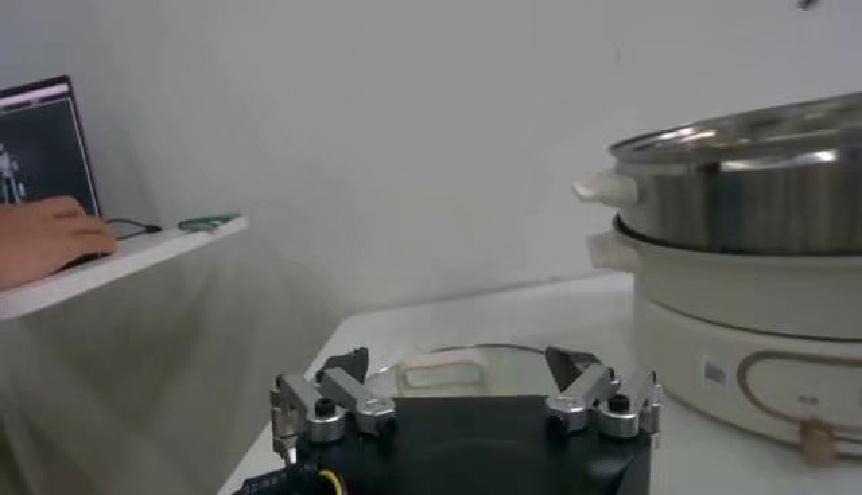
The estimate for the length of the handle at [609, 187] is 52 mm.
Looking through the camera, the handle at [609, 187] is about 372 mm away.
